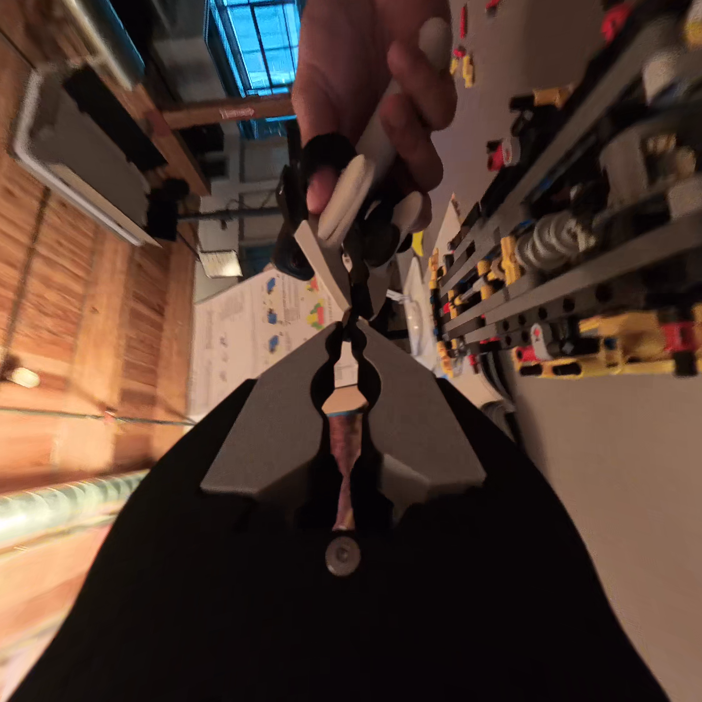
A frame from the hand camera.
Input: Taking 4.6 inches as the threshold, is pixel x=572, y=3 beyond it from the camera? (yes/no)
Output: yes
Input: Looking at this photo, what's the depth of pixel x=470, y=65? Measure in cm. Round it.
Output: 28 centimetres
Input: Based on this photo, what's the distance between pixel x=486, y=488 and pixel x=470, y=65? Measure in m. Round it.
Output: 0.38 metres
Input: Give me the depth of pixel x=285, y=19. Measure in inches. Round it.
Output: 193 inches
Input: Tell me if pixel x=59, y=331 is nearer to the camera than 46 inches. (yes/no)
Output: no
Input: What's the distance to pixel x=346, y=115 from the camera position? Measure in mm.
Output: 178 millimetres
